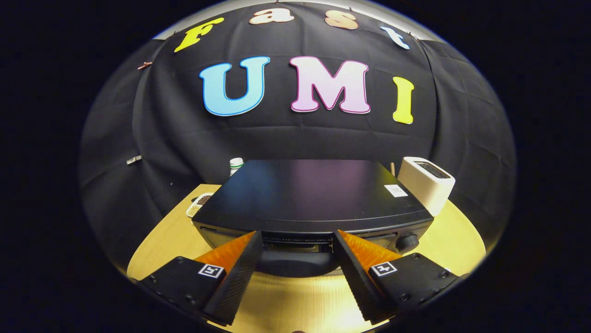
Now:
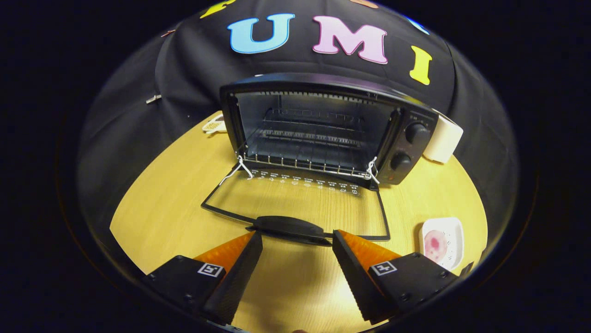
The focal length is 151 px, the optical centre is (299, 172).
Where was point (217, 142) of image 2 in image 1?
hidden
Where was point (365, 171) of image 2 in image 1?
hidden
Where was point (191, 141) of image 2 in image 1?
[177, 226]
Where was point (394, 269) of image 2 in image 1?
on the gripper
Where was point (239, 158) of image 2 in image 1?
hidden
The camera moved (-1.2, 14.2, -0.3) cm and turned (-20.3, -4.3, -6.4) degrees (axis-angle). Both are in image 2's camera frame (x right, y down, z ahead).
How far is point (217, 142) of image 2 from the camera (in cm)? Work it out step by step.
Same point in image 1: hidden, so can't triangulate
Estimated depth ≈ 38.6 cm
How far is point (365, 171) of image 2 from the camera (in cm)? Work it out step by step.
Same point in image 1: hidden, so can't triangulate
Estimated depth ≈ 24.4 cm
